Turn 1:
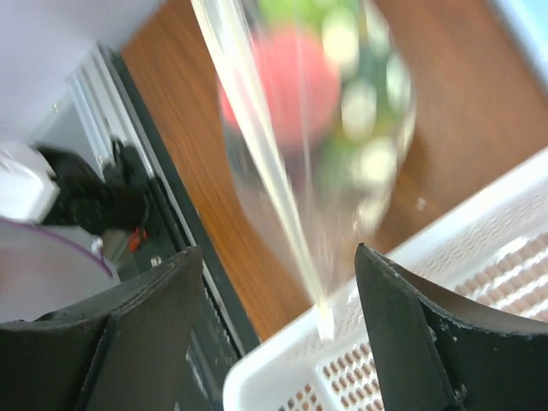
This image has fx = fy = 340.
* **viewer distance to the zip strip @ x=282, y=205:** 0.158m
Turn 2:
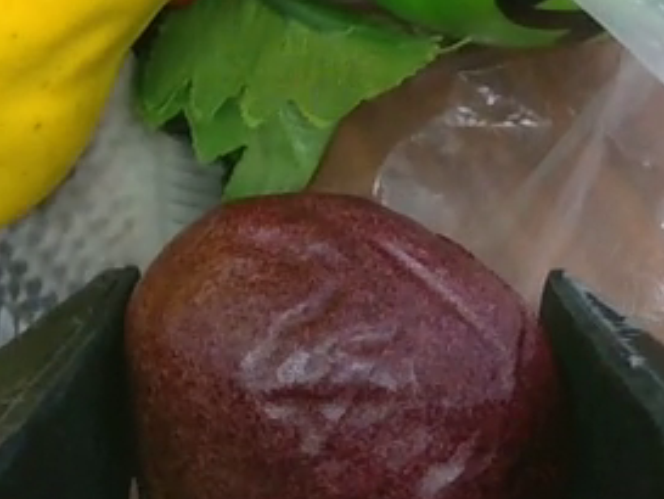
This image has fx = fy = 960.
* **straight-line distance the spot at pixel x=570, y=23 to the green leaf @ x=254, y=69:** 0.053m
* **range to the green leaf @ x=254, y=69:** 0.160m
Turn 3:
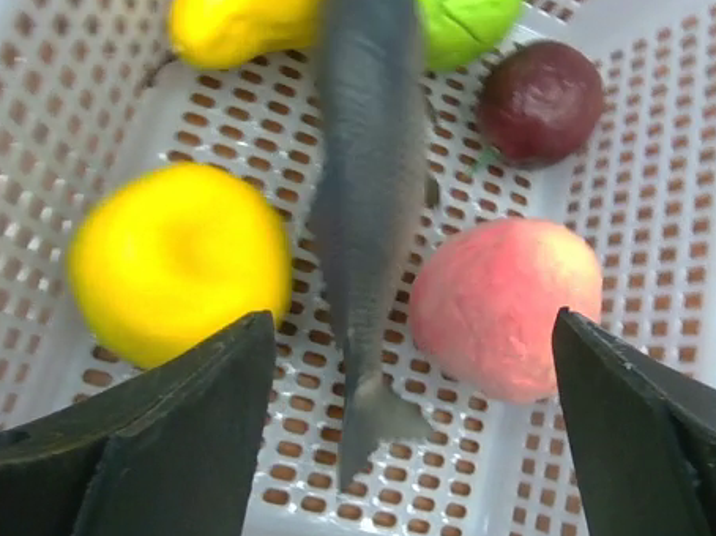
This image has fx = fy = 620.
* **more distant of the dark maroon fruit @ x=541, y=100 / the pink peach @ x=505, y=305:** the dark maroon fruit
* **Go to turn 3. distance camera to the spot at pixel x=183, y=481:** 0.096m
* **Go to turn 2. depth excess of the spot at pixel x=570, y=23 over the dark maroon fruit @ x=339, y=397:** 0.031m
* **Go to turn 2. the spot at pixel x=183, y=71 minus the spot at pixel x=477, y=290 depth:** 0.040m
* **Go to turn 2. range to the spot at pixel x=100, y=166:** 0.162m
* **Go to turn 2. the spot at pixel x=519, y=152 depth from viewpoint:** 0.176m
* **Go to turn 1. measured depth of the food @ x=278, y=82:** 0.182m
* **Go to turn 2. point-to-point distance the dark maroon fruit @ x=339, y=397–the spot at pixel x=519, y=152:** 0.083m
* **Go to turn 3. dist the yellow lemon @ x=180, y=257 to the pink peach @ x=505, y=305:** 0.111m
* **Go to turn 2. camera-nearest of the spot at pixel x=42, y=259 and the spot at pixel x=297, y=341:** the spot at pixel x=297, y=341
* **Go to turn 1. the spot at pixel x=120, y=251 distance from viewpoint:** 0.482m
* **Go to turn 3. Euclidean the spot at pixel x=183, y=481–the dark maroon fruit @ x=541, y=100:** 0.229m
